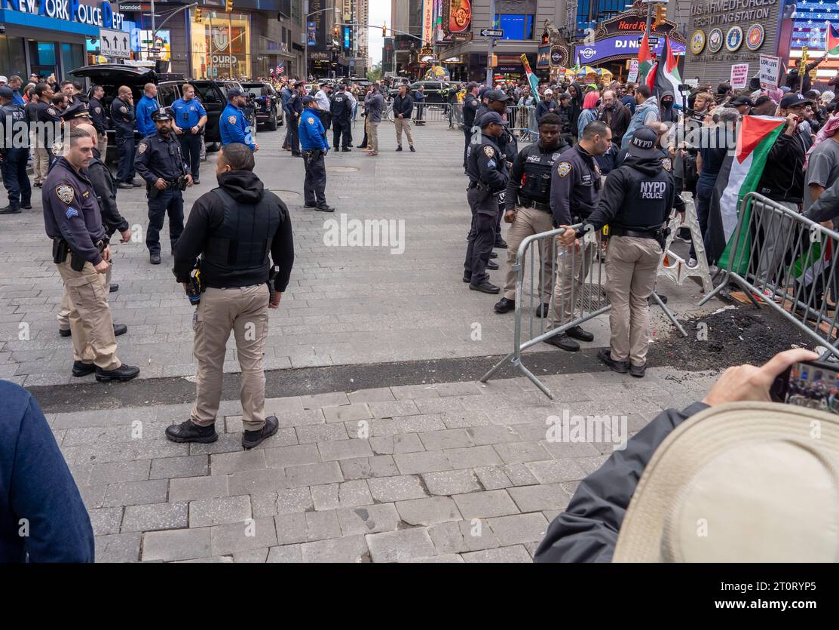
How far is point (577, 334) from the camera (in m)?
6.945
